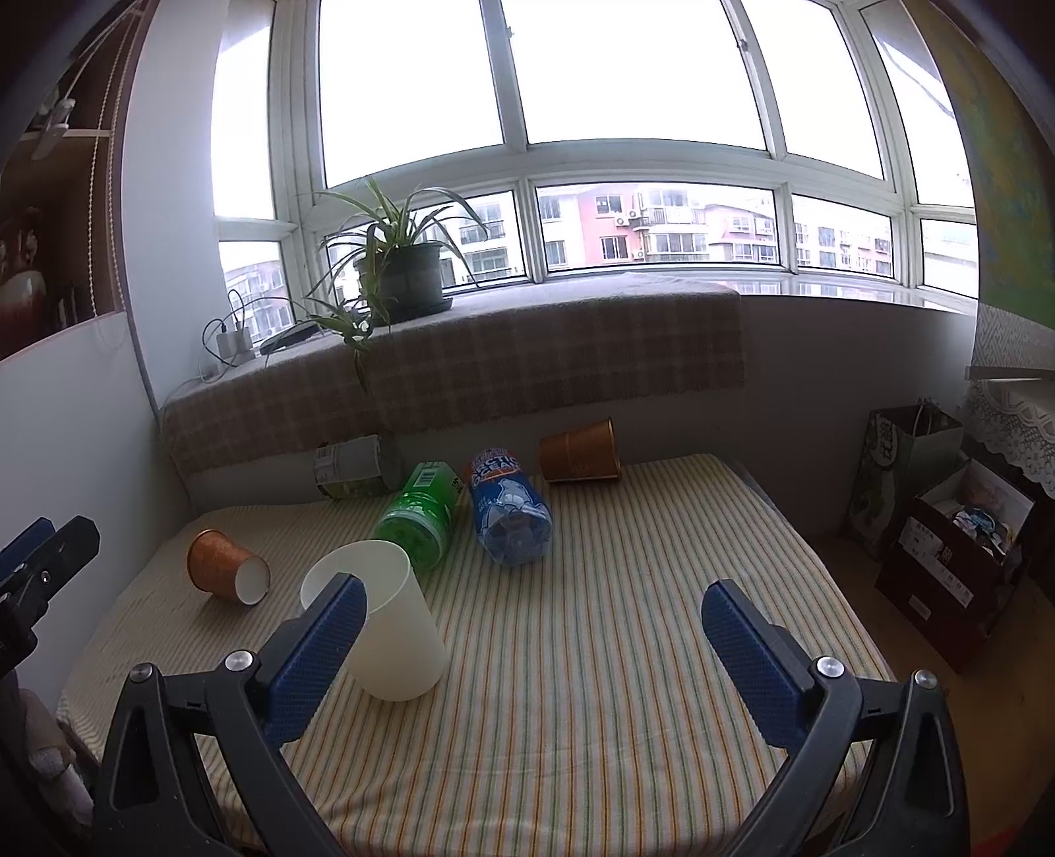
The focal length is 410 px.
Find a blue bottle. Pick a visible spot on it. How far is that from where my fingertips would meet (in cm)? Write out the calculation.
Where the fingertips would meet: pixel (533, 568), depth ≈ 12.9 cm
Blue bottle: pixel (514, 525), depth ≈ 33.7 cm
Ahead = object depth - fingertip depth = 33.7 - 12.9 = 20.8 cm
Right of the fingertips ≈ -1.4 cm
Down from the fingertips ≈ 2.1 cm
Total distance = √(ahead² + right² + down²) = √(20.8² + (-1.4)² + 2.1²) = 21.0 cm
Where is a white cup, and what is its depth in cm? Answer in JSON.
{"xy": [397, 658], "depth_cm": 21.8}
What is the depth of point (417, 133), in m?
0.960
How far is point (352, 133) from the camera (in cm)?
92.4
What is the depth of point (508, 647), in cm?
27.9
